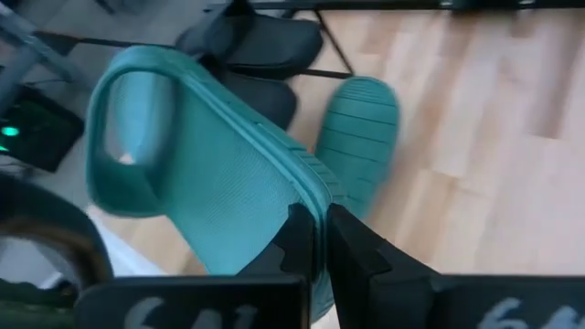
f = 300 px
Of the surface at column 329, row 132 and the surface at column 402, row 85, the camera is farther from the surface at column 402, row 85.
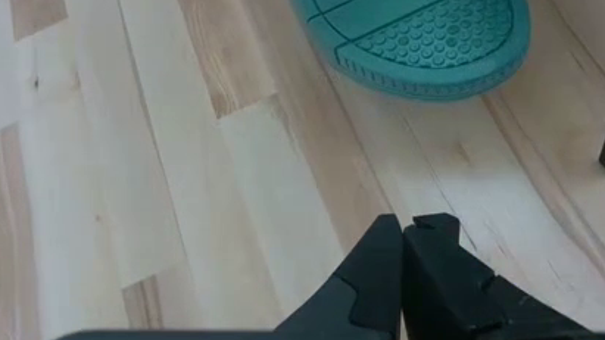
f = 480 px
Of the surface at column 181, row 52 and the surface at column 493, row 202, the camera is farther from the surface at column 181, row 52.
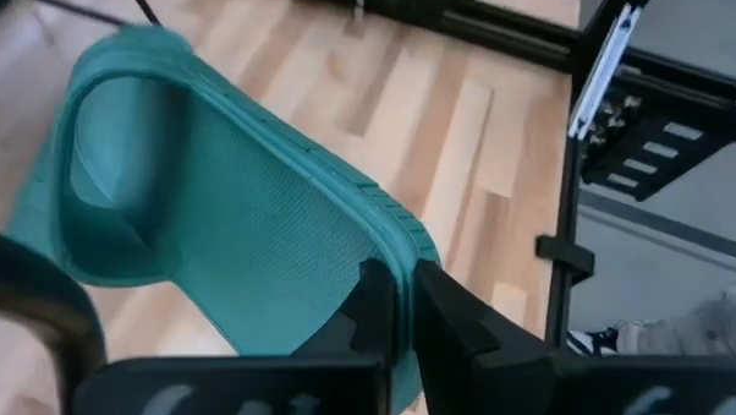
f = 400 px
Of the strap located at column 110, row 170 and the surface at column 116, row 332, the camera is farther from the surface at column 116, row 332.
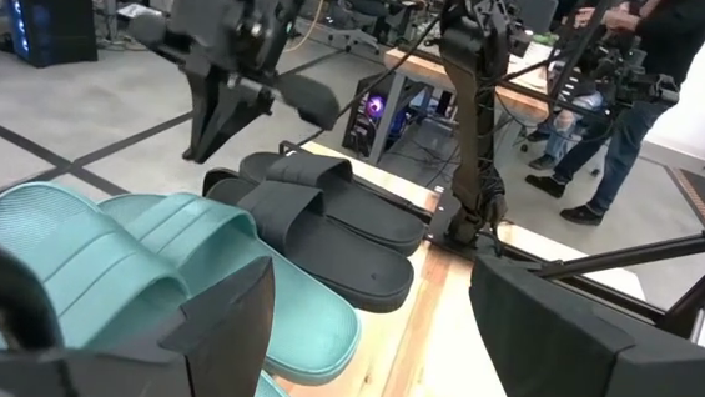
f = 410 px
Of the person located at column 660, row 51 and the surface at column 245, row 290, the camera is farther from the person located at column 660, row 51.
